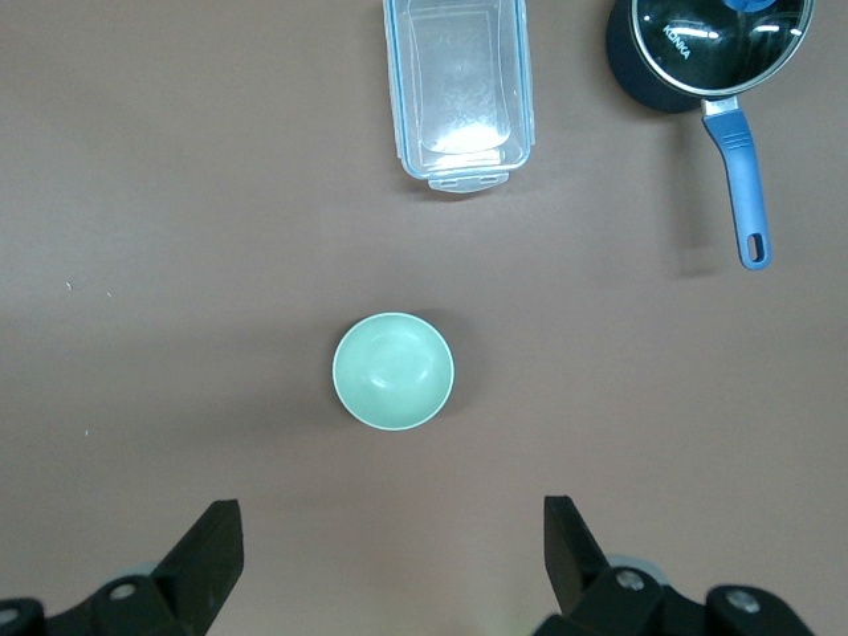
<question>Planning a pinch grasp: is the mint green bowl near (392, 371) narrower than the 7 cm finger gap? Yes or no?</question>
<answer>no</answer>
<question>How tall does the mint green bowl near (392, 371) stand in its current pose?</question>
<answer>2.9 cm</answer>
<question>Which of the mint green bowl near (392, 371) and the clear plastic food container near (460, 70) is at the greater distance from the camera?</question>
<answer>the mint green bowl</answer>
